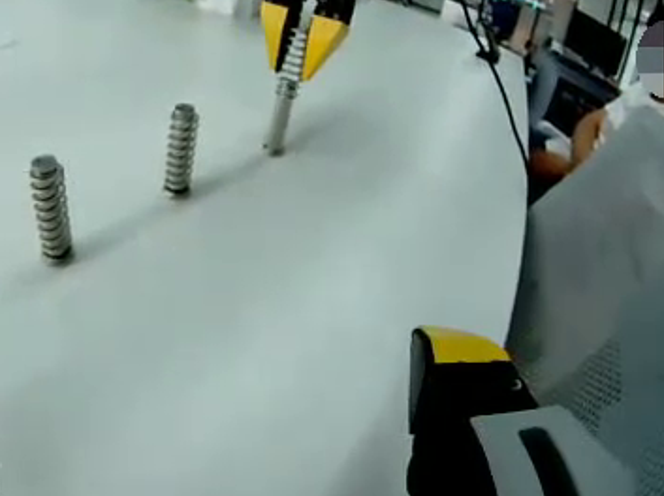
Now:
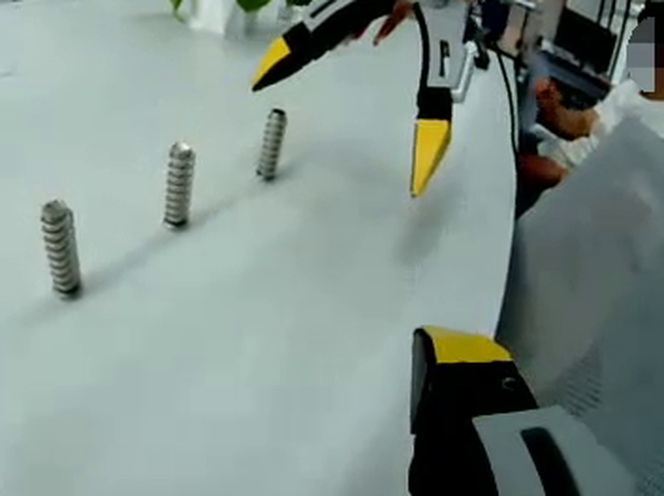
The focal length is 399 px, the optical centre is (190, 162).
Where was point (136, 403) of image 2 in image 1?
[124, 377]
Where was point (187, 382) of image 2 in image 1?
[180, 357]
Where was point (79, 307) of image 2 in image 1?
[71, 273]
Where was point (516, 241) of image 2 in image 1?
[529, 229]
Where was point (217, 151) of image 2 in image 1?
[222, 125]
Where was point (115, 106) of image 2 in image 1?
[118, 78]
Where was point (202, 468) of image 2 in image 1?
[192, 452]
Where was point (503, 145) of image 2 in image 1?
[512, 136]
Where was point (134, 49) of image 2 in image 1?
[140, 26]
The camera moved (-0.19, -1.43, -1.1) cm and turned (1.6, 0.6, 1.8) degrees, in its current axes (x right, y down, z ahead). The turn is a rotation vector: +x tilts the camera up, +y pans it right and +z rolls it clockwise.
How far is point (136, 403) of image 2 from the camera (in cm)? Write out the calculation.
In image 1: (124, 377)
Lens distortion: too large to triangulate
Estimated depth ≈ 15.2 cm
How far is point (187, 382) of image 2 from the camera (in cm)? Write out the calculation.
In image 1: (180, 357)
Lens distortion: too large to triangulate
Estimated depth ≈ 16.3 cm
